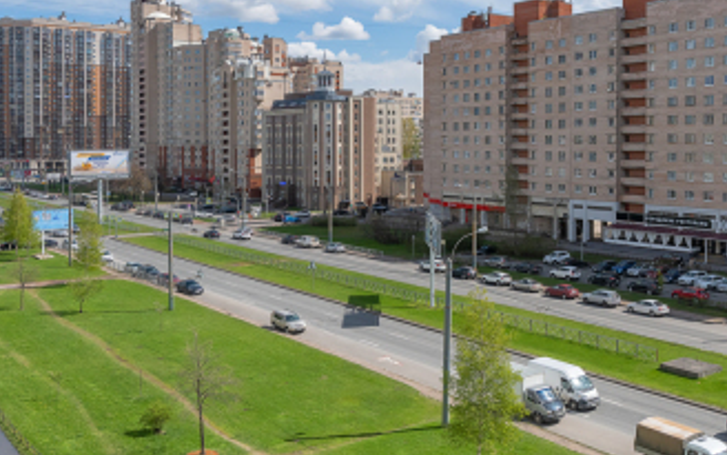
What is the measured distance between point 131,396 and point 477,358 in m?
17.5

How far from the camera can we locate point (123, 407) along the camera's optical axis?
35119 mm

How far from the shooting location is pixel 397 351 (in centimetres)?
4461

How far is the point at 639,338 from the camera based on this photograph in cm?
4453

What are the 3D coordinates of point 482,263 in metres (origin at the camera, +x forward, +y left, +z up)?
(77.94, -12.47, -3.54)

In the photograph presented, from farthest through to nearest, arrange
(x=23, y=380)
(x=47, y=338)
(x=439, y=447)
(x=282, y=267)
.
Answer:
(x=282, y=267)
(x=47, y=338)
(x=23, y=380)
(x=439, y=447)

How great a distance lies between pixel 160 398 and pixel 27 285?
36.1 m

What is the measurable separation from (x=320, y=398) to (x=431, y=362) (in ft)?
27.4

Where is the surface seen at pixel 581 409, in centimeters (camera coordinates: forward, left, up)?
(3408, -988, -807)

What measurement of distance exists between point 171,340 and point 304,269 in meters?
27.0

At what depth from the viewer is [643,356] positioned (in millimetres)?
41481

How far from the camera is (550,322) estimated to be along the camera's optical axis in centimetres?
4916

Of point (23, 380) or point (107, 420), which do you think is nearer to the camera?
point (107, 420)

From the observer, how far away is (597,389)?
36.9 metres

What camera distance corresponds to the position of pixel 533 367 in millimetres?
35569

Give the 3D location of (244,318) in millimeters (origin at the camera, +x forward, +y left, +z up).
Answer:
(53340, 7963, -6046)

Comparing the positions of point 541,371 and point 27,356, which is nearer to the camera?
point 541,371

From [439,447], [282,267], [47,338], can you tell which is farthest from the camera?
[282,267]

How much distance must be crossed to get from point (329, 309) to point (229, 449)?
1039 inches

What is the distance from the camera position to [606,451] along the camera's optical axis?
96.9ft

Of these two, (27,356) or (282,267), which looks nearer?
(27,356)

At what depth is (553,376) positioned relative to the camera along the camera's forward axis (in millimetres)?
34939

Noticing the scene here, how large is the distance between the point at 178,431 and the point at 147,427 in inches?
53.0
